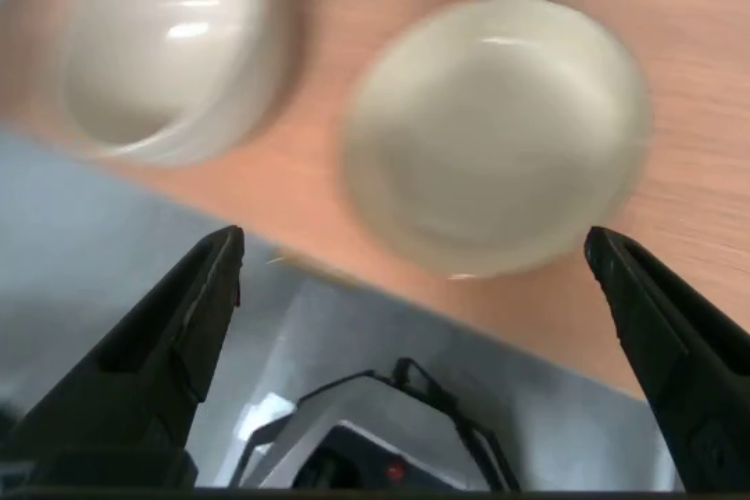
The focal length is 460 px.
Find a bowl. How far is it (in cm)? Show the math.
Position in the image: (464, 202)
Opposite edges: (343, 138), (647, 138)
Size in the image = 647 - 343 = 304 px
Actual size ≈ 13.7 cm
Depth = focal length × actual size / size in the image = 460 × 13.7 / 304 = 20.7 cm
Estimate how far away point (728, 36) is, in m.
0.201
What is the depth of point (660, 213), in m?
0.202
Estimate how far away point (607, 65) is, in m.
0.201
